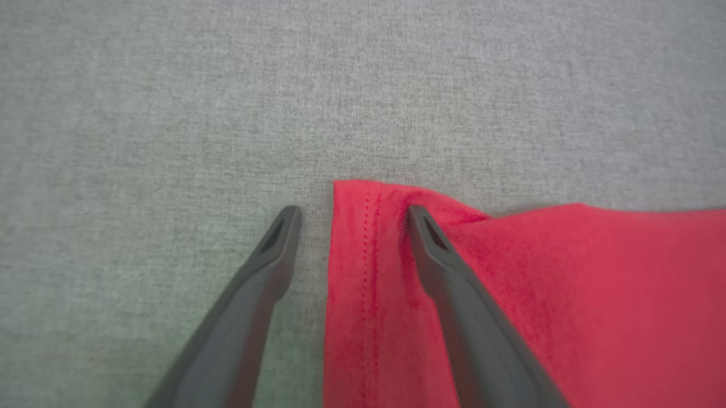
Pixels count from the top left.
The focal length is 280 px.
the surface at [72, 322] observed depth: 0.088 m.
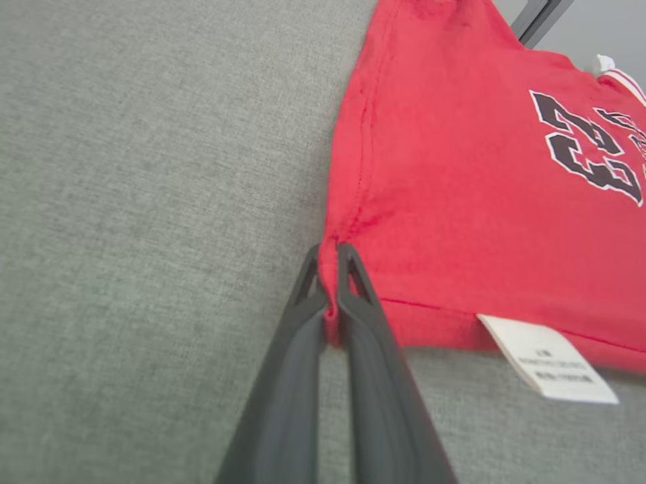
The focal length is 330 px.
the surface at [147, 321] observed depth: 0.113 m.
